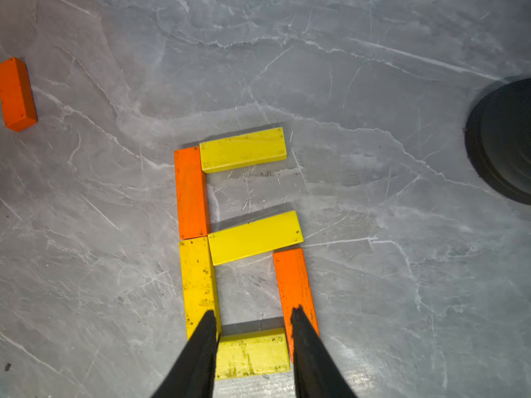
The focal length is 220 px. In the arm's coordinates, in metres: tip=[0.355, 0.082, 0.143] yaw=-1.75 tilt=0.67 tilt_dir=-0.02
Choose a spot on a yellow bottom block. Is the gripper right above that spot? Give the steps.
Yellow bottom block: pixel (252, 355)
Spot straight below the gripper: (271, 277)
Error right in the image ≈ -0.016 m
Error up in the image ≈ -0.061 m
Image right, in the arm's axes = (cos(yaw), sin(yaw)) = (cos(-1.75), sin(-1.75)) = (-0.178, -0.984)
Image up, in the arm's axes = (-sin(yaw), cos(yaw)) = (0.984, -0.178)
Move = error right · image right + error up · image up = -0.016 · (-0.178, -0.984) + (-0.061) · (0.984, -0.178) = (-0.057, 0.027) m
Goal = tip + move = (0.355, 0.082) + (-0.057, 0.027) = (0.298, 0.109) m
Length of the move = √((-0.057)² + 0.027²) = 0.063 m
Lined up (within 0.02 m)? 0.063 ≥ 0.02, so no
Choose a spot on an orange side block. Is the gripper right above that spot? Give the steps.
Orange side block: pixel (292, 282)
Spot straight below the gripper: (271, 277)
Error right in the image ≈ 0.020 m
Error up in the image ≈ -0.003 m
Image right, in the arm's axes = (cos(yaw), sin(yaw)) = (cos(-1.75), sin(-1.75)) = (-0.178, -0.984)
Image up, in the arm's axes = (-sin(yaw), cos(yaw)) = (0.984, -0.178)
Move = error right · image right + error up · image up = 0.020 · (-0.178, -0.984) + (-0.003) · (0.984, -0.178) = (-0.007, -0.019) m
Goal = tip + move = (0.355, 0.082) + (-0.007, -0.019) = (0.348, 0.063) m
Length of the move = √((-0.007)² + (-0.019)²) = 0.02025 m
Lined up (within 0.02 m)? 0.02025 ≥ 0.02, so no
